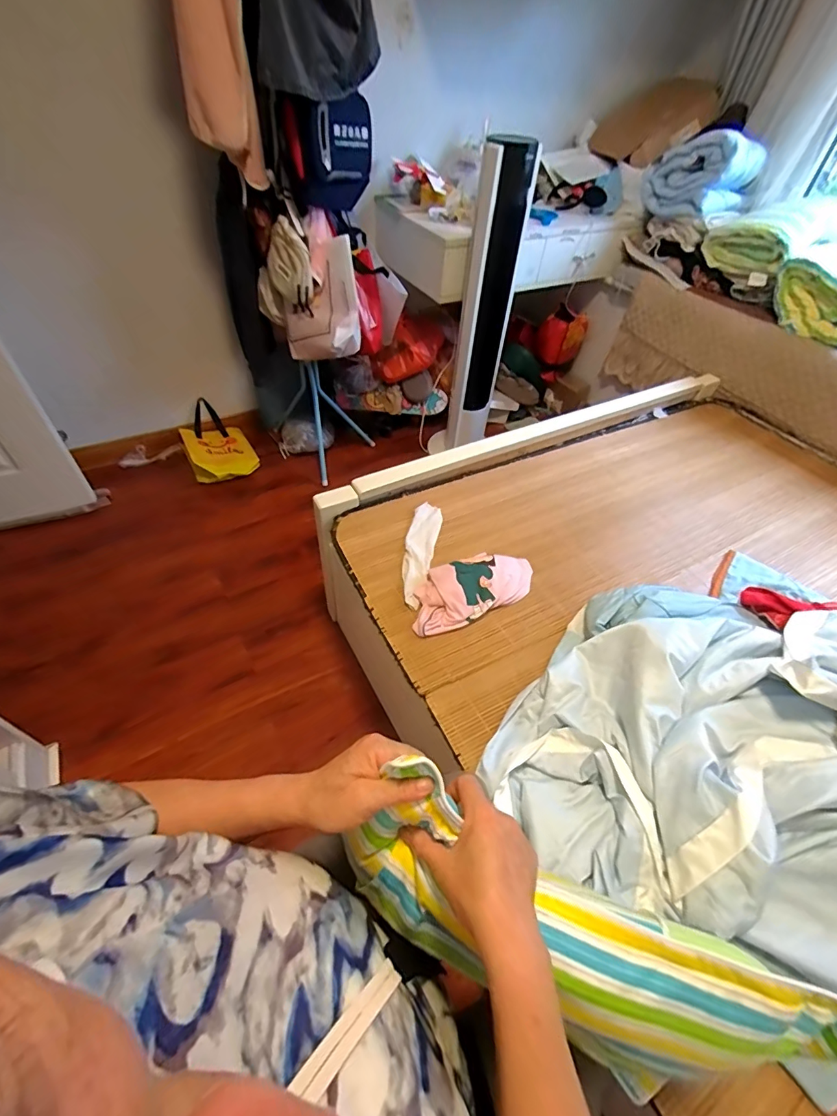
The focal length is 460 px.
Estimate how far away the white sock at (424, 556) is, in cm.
104.2
